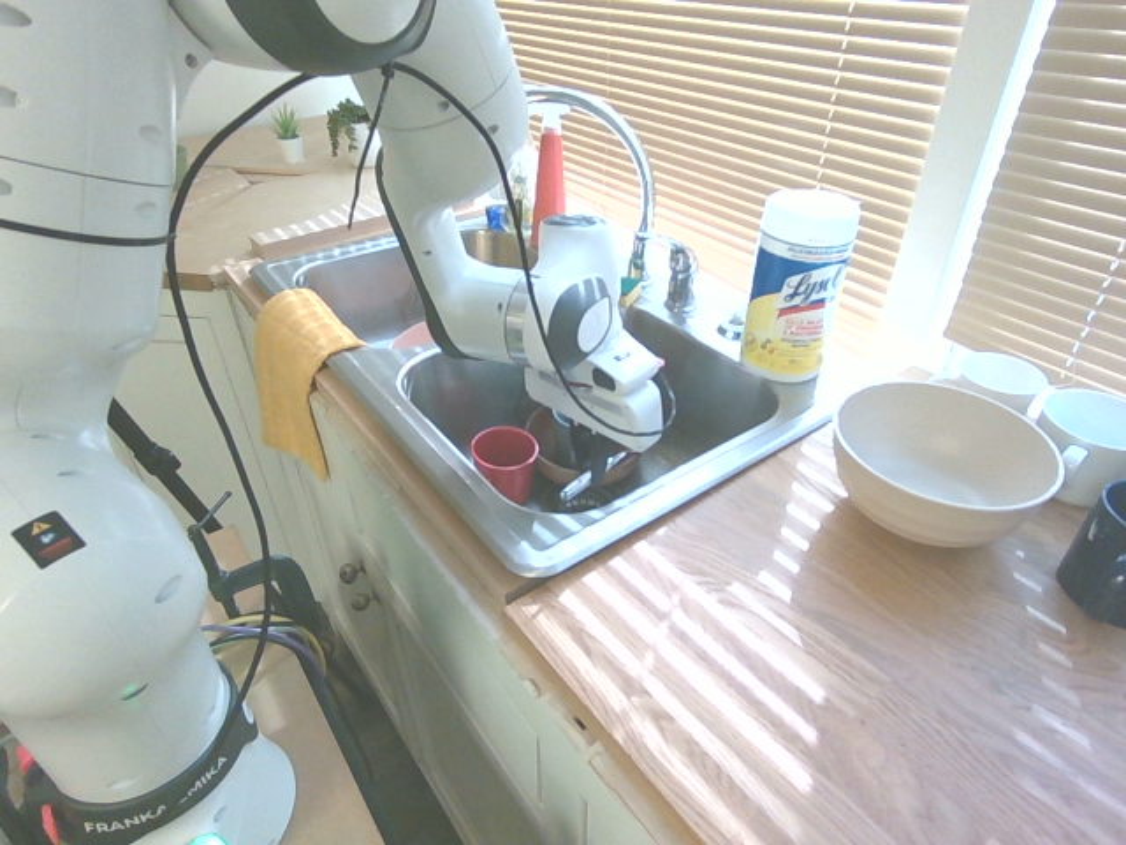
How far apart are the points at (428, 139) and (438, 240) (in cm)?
16.1
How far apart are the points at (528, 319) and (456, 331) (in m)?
0.084
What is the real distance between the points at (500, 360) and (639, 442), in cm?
18.9
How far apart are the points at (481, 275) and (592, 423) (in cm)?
23.4
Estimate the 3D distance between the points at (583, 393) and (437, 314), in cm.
21.1
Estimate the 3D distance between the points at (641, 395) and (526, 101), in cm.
34.9
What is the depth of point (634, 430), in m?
0.766
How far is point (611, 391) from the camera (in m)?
0.746
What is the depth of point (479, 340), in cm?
67.7
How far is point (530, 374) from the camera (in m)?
0.873
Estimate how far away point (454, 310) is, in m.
0.675
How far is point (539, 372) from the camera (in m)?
0.862
